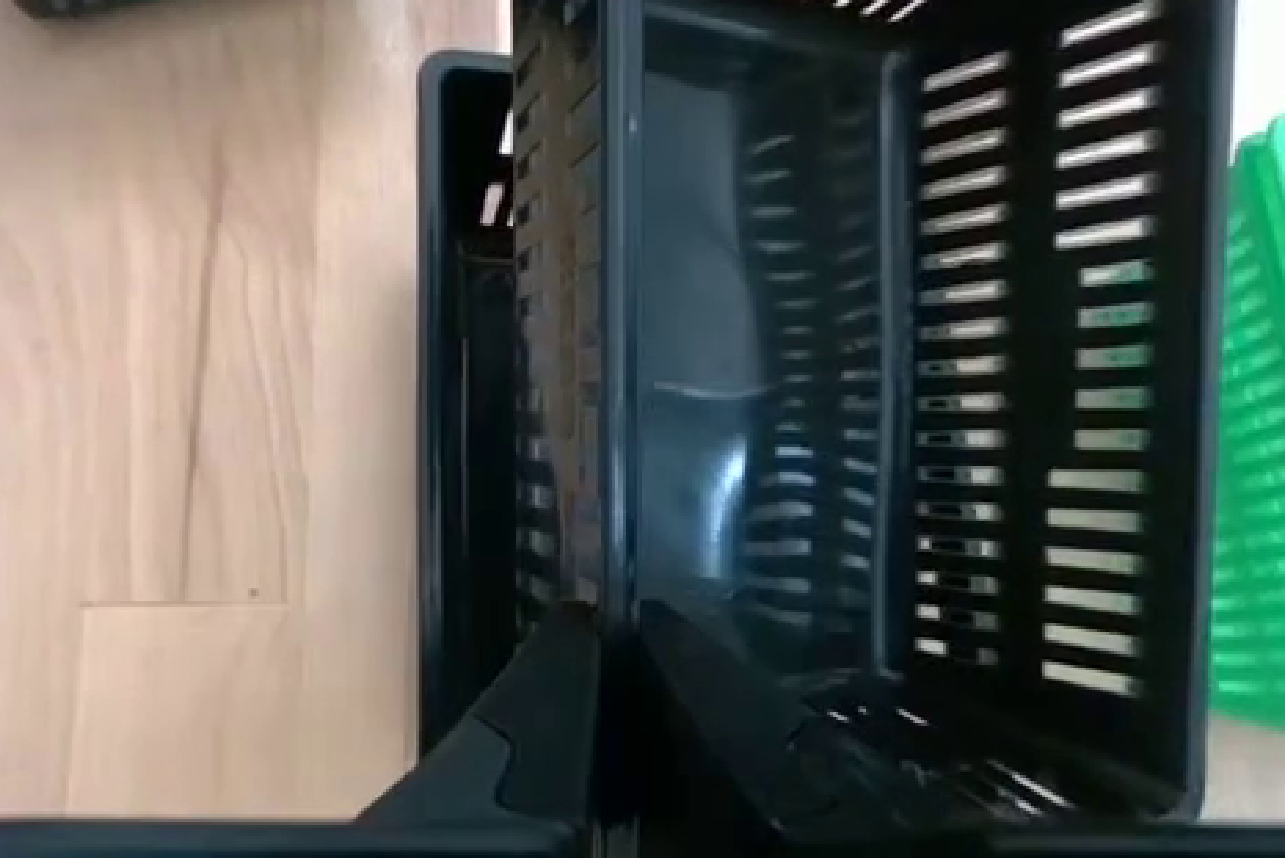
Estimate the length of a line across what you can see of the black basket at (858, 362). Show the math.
Actual span: about 12.6 cm
Edge pixels: (425, 396), (1211, 404)
Span in pixels = sqrt((1211 - 425)^2 + (404 - 396)^2) = 786 px
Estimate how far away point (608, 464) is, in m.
0.103
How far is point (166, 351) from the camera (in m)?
0.205
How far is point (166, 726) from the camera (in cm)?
18.7
